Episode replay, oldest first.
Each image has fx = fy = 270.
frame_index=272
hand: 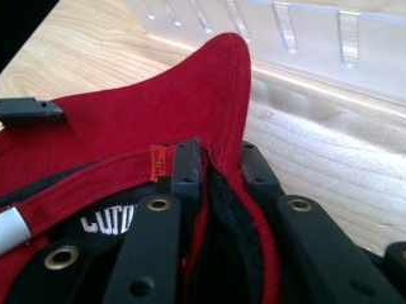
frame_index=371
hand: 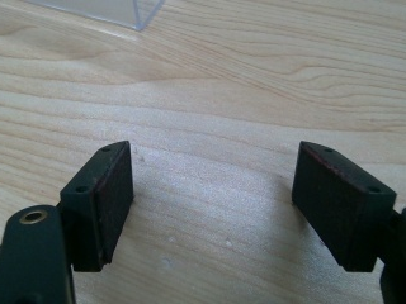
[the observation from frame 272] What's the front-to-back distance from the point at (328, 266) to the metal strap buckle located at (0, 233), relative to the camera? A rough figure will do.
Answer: 80 millimeters
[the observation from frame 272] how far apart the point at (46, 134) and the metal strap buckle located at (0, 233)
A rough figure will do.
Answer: 98 millimeters
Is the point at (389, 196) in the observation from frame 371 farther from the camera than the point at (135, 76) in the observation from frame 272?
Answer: no
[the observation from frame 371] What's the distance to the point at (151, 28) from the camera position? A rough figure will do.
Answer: 150 millimeters
